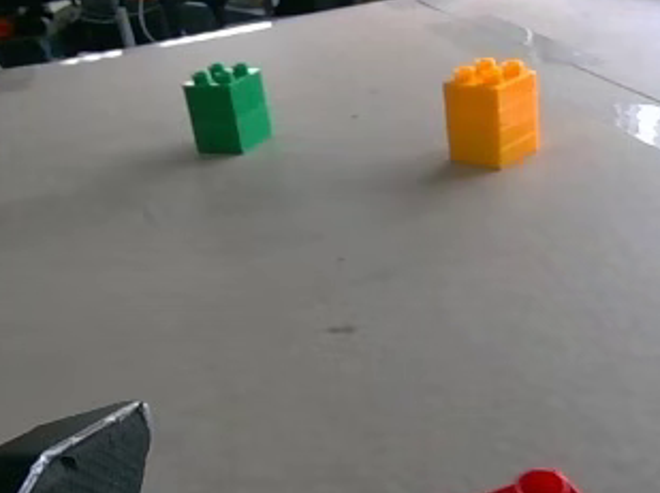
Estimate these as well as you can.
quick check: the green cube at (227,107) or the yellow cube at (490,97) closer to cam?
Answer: Depth-wise, of the green cube at (227,107) and the yellow cube at (490,97), the nearer is the yellow cube.
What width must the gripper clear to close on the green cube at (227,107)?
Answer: Measured across, the green cube at (227,107) comes to 4.0 cm.
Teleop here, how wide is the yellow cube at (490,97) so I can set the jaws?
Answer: The width of the yellow cube at (490,97) is 4.0 cm.
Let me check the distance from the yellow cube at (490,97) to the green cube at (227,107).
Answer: The actual distance between the yellow cube at (490,97) and the green cube at (227,107) is close to 14.0 cm.
